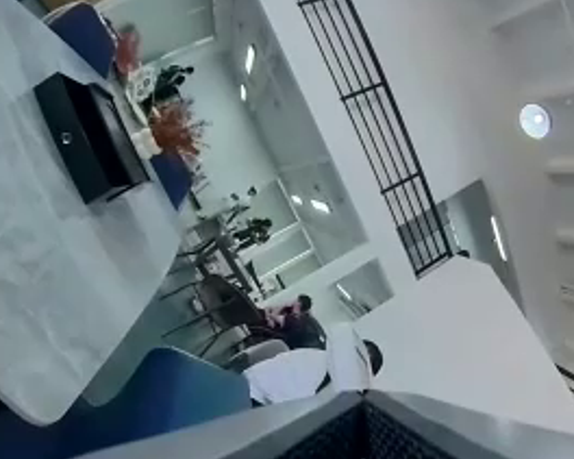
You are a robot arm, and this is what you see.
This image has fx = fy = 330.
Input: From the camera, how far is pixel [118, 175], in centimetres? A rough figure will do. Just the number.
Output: 65
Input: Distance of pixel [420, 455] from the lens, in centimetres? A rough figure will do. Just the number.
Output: 7
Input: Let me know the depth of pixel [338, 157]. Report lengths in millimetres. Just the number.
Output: 4498
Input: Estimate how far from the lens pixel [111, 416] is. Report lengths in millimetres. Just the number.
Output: 628
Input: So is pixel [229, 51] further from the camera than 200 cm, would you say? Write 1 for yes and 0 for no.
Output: 1
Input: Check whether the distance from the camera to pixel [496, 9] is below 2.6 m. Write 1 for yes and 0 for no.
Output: 0
